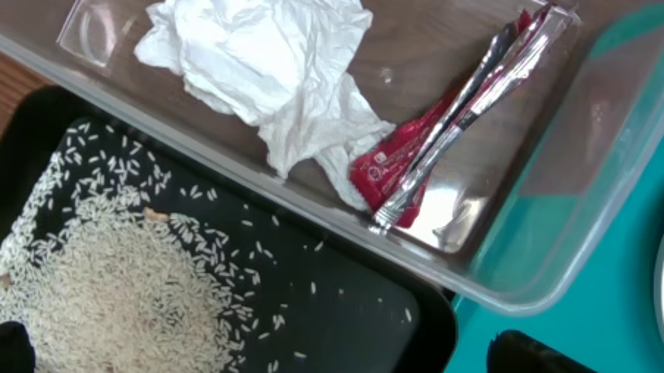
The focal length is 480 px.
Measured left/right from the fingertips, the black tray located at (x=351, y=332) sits 0.052 metres right.
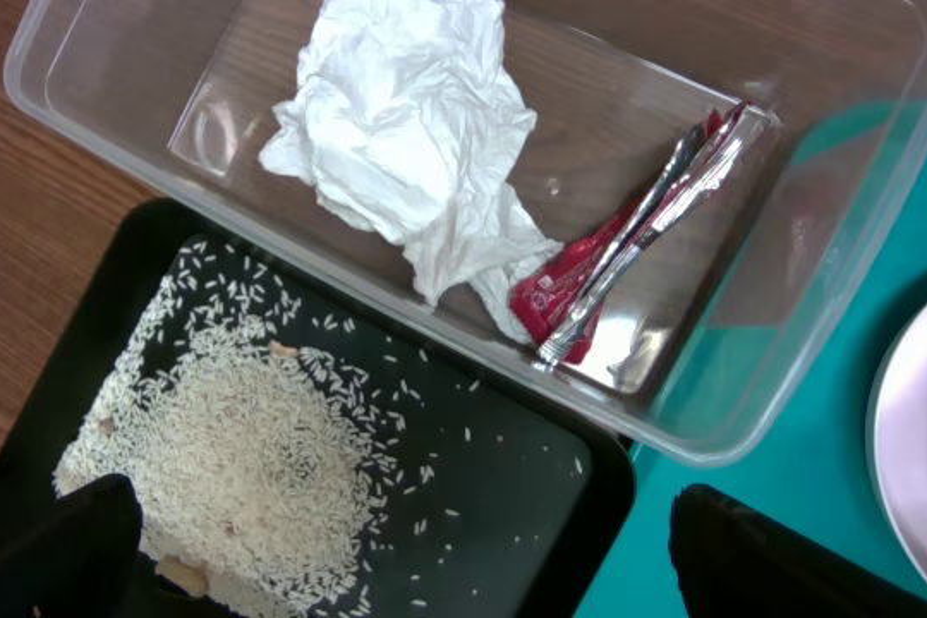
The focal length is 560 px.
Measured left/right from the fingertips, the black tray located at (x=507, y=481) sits 0.050 metres right.
